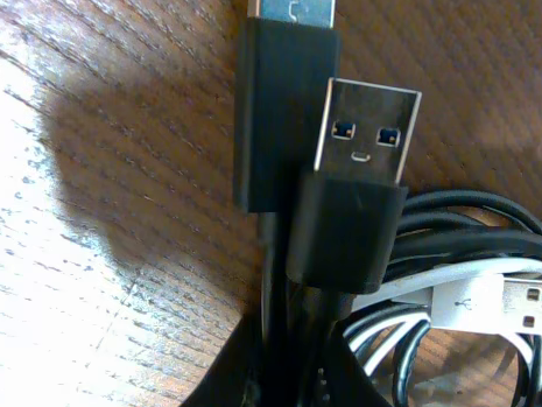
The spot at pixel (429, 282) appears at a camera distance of 8.5 cm.
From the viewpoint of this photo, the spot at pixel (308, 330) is 7.4 cm away.
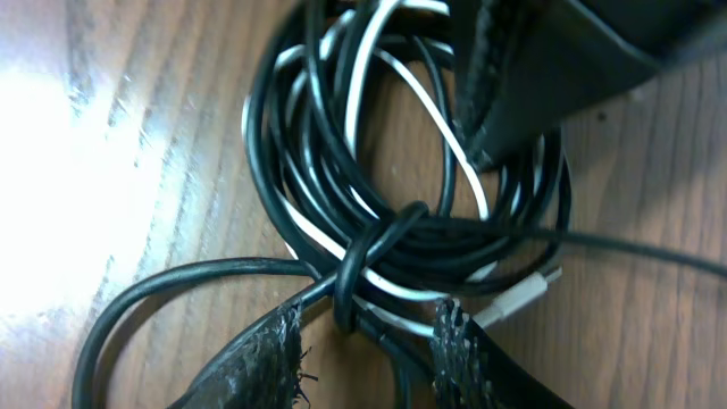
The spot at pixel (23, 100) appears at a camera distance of 11.1 cm.
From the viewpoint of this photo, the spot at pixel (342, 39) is 12.7 cm away.
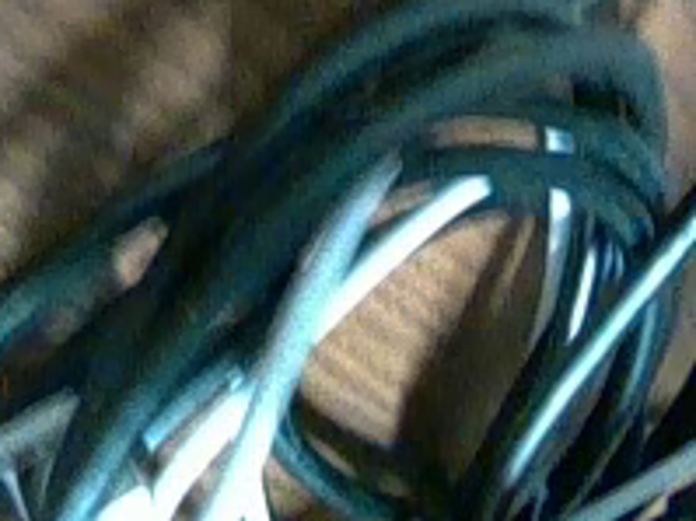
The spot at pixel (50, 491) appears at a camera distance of 10.5 cm.
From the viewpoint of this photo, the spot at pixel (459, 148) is 12.4 cm away.
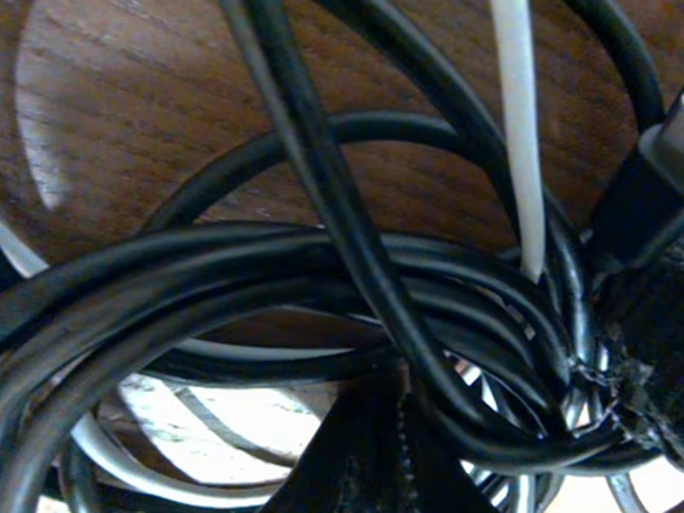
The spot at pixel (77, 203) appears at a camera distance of 6.8 cm.
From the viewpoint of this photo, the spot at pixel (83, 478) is 8.0 cm away.
